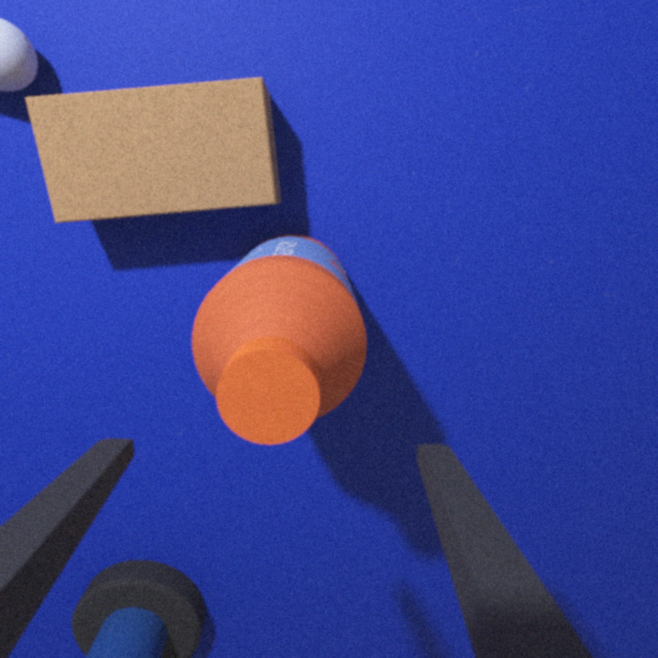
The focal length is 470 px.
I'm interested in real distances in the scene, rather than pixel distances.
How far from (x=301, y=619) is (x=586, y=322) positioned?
0.297 m

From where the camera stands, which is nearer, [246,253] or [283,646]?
[246,253]

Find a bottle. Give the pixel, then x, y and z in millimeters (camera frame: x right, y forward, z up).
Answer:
(273, 364), at (-16, 133, -10)

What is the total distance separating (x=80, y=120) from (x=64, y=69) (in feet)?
0.173

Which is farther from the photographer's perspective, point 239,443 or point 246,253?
point 239,443

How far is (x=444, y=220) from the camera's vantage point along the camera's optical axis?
0.276 metres

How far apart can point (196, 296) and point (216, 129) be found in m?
0.100

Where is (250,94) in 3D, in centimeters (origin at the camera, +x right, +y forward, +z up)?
(-3.7, 22.0, 11.0)

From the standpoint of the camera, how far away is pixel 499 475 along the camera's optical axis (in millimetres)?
325

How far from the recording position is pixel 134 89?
0.715 feet

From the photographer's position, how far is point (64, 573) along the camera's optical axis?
0.338m

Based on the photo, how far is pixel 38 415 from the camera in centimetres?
30.3

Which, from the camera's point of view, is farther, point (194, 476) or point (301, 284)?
point (194, 476)

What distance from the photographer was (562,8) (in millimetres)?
247

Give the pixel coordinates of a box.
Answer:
(156, 149)

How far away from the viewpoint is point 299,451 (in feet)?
1.036

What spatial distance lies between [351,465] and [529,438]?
0.122m

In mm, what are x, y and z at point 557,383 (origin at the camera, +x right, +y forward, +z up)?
(150, 307, -36)

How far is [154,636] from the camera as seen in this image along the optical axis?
0.314 m
